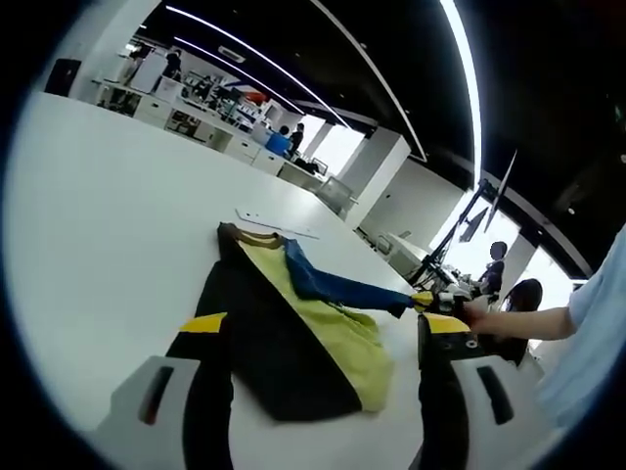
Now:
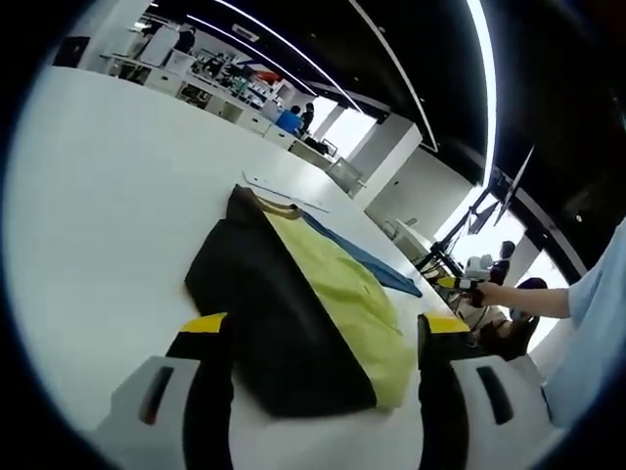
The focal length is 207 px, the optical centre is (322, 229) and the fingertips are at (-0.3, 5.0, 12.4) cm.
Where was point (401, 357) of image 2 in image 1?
[382, 368]
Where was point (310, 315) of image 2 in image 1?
[298, 336]
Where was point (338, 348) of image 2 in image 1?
[326, 362]
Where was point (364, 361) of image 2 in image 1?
[349, 373]
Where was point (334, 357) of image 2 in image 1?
[322, 371]
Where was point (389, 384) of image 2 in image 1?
[372, 391]
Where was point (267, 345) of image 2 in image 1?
[263, 361]
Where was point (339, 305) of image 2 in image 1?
[324, 326]
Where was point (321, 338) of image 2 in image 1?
[310, 355]
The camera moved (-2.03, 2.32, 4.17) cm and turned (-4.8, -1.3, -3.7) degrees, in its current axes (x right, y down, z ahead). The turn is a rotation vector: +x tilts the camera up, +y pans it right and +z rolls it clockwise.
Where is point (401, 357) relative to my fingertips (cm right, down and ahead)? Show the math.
Same point in image 1: (382, 368)
Lens distortion: too large to triangulate
Estimated depth ~ 20.0 cm
Right of the camera ~ 9.5 cm
Down from the camera ~ 15.5 cm
Offset = (right, down, depth) - fingertips = (9.5, 15.5, 20.0) - (-0.3, 5.0, 12.4) = (9.8, 10.5, 7.6) cm
Between the fingers? no
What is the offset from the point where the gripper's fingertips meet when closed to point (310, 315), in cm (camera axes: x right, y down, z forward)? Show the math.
Same point in image 1: (298, 336)
Lens distortion: too large to triangulate
Estimated depth ~ 19.6 cm
Right of the camera ~ -1.2 cm
Down from the camera ~ 8.7 cm
Offset = (right, down, depth) - fingertips = (-1.2, 8.7, 19.6) - (-0.3, 5.0, 12.4) = (-0.9, 3.7, 7.2) cm
Between the fingers? no
